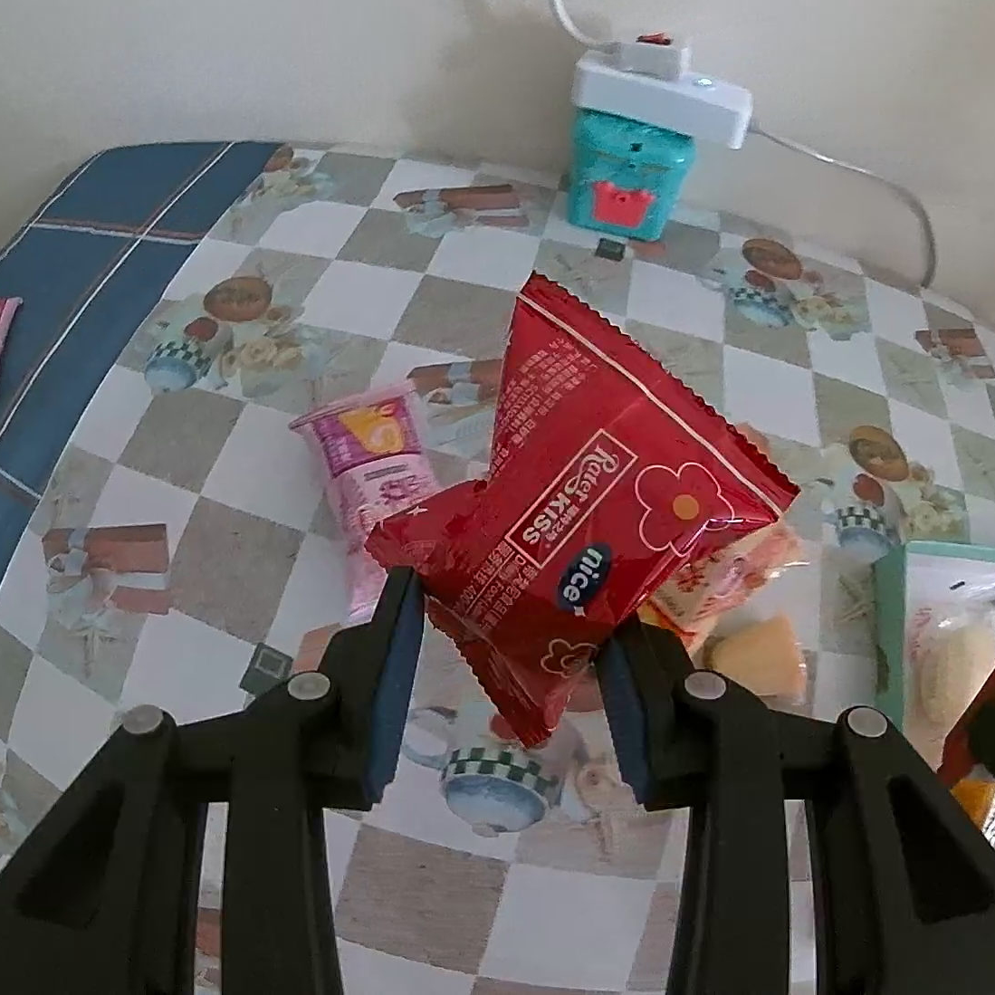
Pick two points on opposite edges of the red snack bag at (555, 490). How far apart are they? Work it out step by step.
Real span ≈ 6.9 cm
Opposite edges: (428, 611), (675, 378)
Apparent span = √((675 - 428)² + (611 - 378)²) = 340 px
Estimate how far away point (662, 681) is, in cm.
8.0
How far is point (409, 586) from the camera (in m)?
0.107
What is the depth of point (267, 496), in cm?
26.6
